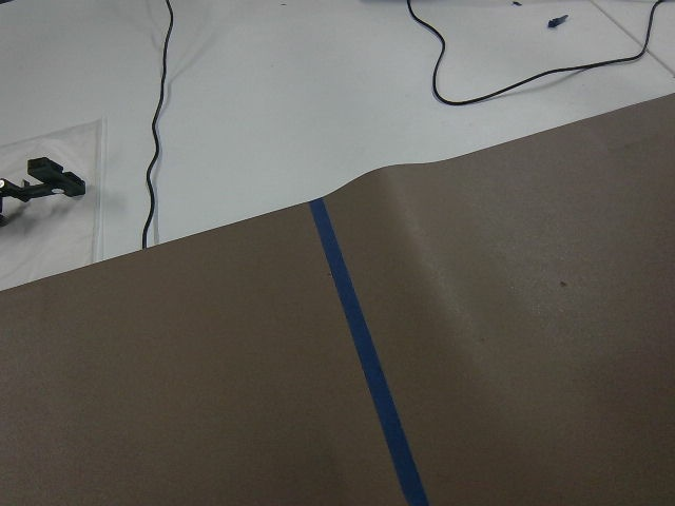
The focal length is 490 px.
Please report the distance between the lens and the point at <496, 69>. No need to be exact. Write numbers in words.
Fifty-seven centimetres
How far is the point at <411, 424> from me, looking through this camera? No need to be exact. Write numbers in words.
Twenty-five centimetres
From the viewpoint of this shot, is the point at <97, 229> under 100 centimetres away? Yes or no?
Yes
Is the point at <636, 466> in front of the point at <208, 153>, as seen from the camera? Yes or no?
Yes
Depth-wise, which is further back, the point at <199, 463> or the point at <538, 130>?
The point at <538, 130>
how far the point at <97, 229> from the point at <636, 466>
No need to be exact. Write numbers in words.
Forty-nine centimetres
